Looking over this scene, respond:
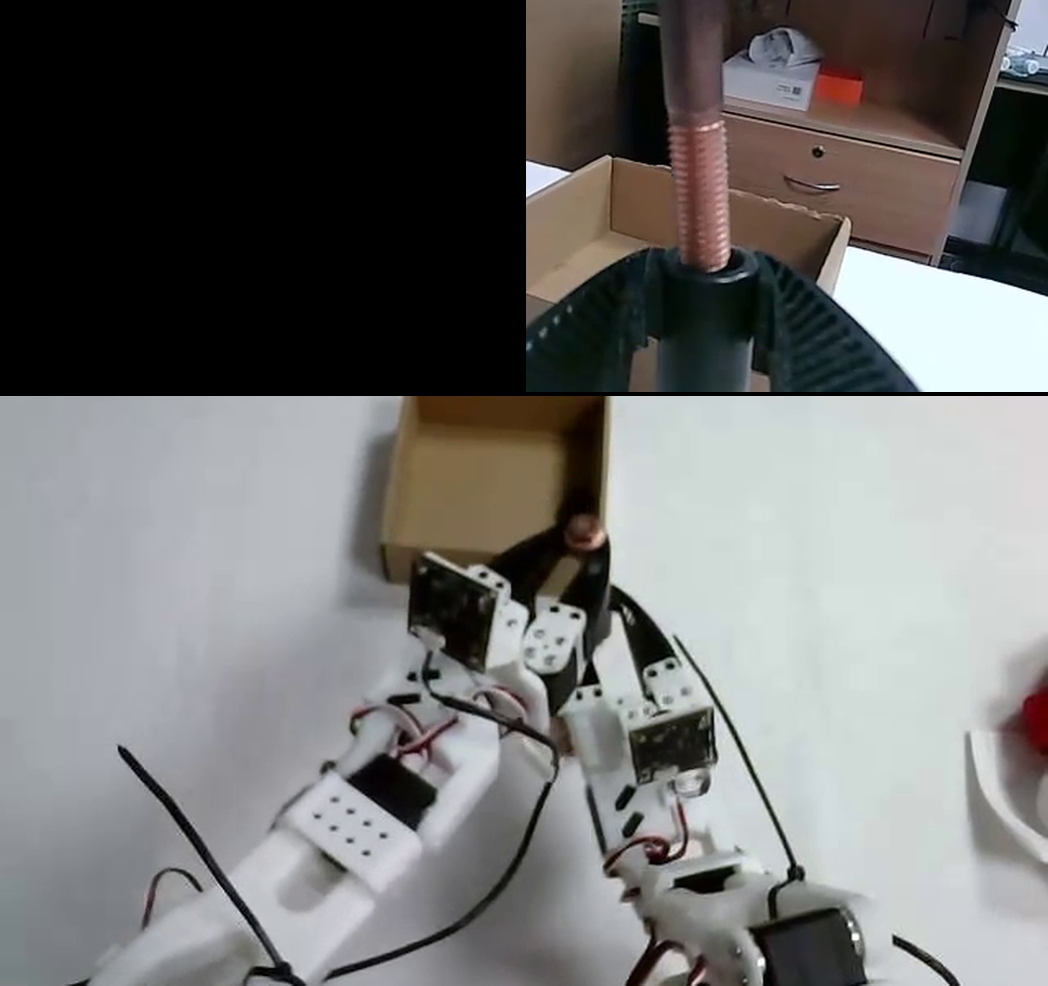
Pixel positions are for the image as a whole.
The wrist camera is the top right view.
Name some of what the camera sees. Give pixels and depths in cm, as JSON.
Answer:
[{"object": "sleeve", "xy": [705, 357], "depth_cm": 12.3}]

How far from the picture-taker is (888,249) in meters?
1.20

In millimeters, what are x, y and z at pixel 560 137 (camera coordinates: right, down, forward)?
(-514, -132, 1372)

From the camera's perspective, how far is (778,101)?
120.1cm

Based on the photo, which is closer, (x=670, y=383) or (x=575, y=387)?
(x=575, y=387)

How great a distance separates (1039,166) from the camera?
173.8 cm

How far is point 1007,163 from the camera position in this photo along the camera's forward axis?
1.78 m

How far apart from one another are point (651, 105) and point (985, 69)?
3.421 ft

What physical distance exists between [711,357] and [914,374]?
0.731 feet

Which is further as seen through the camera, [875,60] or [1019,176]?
[1019,176]

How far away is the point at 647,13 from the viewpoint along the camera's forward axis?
1.69 m

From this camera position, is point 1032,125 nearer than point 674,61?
No

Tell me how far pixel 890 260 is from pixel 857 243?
30.11 inches

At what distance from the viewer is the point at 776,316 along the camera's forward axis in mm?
109

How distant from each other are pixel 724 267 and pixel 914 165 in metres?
1.03

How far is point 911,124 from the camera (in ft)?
4.02

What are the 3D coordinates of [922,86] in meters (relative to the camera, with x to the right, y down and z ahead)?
(0.285, -0.231, 1.345)

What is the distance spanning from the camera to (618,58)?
1.59 m
